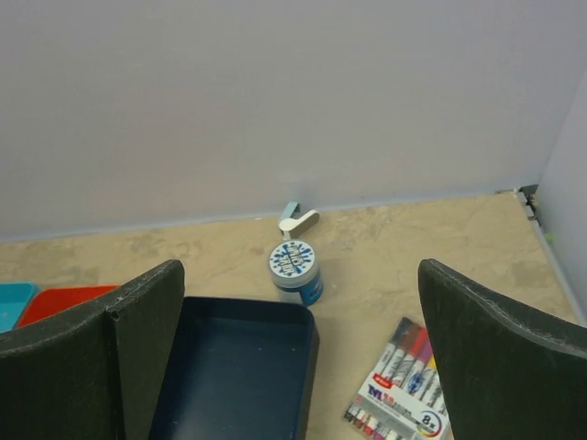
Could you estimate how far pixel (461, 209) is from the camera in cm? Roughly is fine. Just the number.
60
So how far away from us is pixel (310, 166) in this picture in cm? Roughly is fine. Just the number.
59
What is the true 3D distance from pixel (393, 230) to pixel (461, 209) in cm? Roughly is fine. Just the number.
11
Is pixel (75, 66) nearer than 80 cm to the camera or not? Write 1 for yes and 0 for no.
1
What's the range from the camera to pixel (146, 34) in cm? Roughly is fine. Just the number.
46
